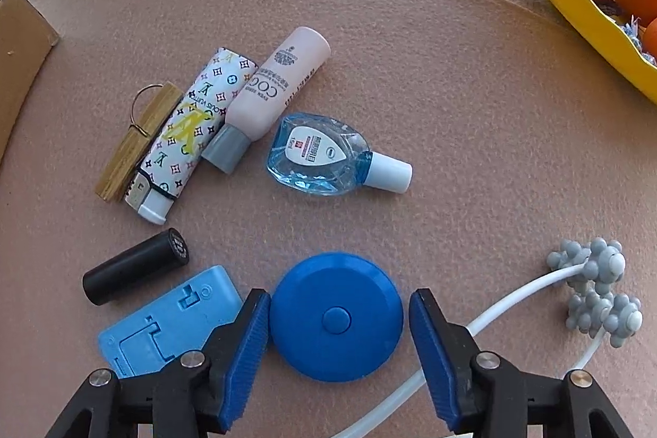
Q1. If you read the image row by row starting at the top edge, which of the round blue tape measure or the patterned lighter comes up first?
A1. the patterned lighter

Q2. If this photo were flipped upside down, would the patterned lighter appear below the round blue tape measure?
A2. yes

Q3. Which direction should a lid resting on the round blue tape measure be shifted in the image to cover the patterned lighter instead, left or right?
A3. left

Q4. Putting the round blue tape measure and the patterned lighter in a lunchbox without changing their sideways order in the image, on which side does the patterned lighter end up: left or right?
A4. left

